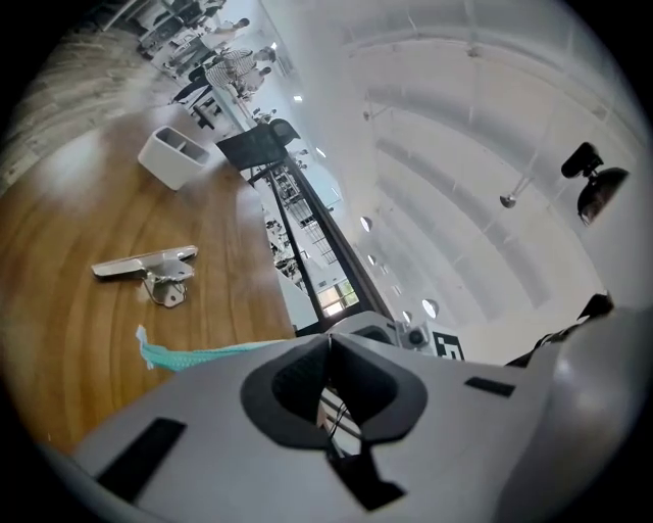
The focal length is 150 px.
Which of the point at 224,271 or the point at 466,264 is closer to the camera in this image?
the point at 224,271

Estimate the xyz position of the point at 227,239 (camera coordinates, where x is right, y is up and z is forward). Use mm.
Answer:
(-249, 49, 346)

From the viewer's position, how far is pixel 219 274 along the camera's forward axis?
272 millimetres

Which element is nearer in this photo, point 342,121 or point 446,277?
point 342,121

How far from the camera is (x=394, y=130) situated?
281.8 cm

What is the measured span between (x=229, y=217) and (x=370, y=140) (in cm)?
466.5

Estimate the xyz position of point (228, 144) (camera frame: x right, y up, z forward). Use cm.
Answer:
(-74.8, 87.5, 89.4)

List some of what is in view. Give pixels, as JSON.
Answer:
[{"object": "thin dark strand", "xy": [336, 424]}]

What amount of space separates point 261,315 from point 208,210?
28.8 centimetres

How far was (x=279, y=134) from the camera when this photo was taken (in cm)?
93.5

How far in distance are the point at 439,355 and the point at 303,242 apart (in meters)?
5.79

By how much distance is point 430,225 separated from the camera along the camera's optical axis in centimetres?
367.4

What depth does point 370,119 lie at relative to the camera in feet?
9.52

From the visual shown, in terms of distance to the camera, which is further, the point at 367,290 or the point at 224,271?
the point at 367,290

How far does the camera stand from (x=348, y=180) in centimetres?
440.0

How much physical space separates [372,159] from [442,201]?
2.39 m

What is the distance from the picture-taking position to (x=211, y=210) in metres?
0.33

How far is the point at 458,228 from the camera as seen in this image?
2787 millimetres
